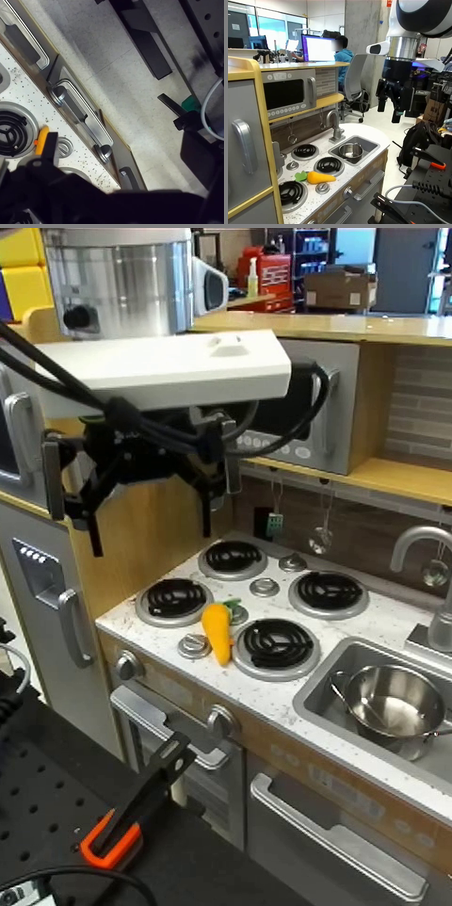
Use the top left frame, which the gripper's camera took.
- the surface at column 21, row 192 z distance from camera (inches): 4
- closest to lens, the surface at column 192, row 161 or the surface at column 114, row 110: surface at column 192, row 161
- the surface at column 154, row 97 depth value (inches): 43
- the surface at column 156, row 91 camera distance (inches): 42
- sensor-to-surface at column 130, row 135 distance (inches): 45
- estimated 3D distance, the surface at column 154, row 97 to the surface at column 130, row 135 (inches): 8
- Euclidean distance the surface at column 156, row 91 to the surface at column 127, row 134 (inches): 10
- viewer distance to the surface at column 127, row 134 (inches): 44
